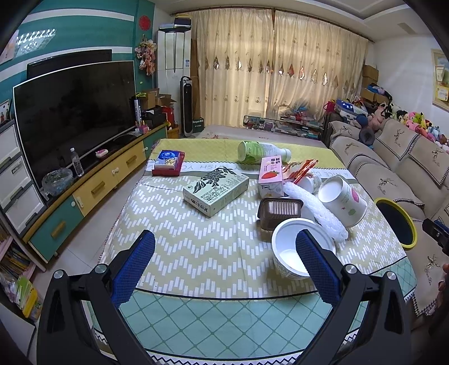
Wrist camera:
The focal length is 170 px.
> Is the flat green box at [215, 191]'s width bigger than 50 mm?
yep
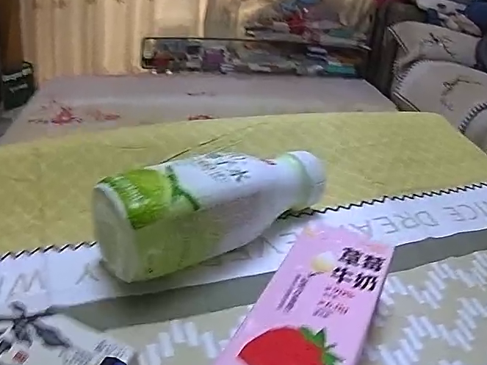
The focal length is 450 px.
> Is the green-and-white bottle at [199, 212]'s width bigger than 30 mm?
yep
